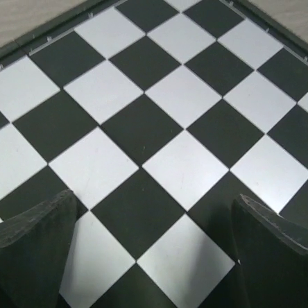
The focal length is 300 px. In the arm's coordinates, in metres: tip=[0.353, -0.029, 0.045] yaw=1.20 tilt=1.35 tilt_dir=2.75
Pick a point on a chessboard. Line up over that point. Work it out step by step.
Chessboard: at (161, 125)
Spot straight below the gripper: (151, 208)
Gap right in the picture ≈ 0.006 m
Gap up in the picture ≈ 0.052 m
Picture right, in the arm's axes = (cos(yaw), sin(yaw)) = (cos(1.20), sin(1.20)) = (0.362, 0.932)
Picture up, in the arm's axes = (-sin(yaw), cos(yaw)) = (-0.932, 0.362)
Move = gap right × picture right + gap up × picture up = 0.006 × (0.362, 0.932) + 0.052 × (-0.932, 0.362) = (-0.046, 0.024) m
Goal = tip + move = (0.353, -0.029) + (-0.046, 0.024) = (0.307, -0.005) m
Length of the move = √((-0.046)² + 0.024²) = 0.052 m
Lined up before moving (within 0.02 m)? 0.052 ≥ 0.02, so no
